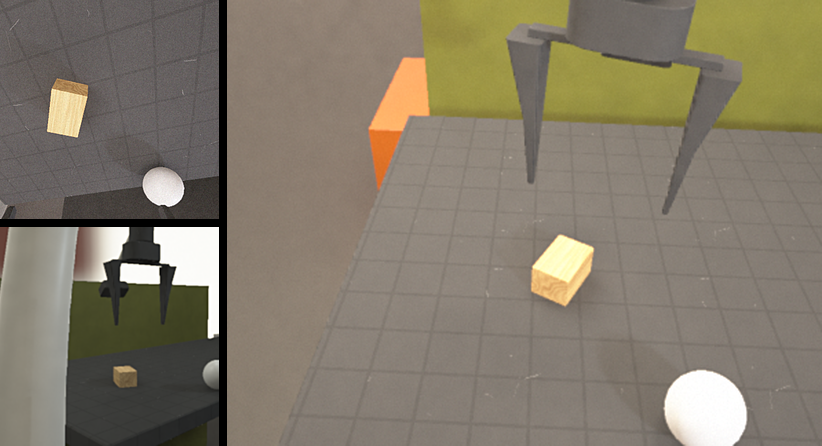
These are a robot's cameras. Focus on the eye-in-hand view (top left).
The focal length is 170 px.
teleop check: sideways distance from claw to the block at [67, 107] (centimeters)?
My estimate is 2 cm to the left.

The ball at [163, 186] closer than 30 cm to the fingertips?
yes

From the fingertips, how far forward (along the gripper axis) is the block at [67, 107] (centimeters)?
About 9 cm along the axis.

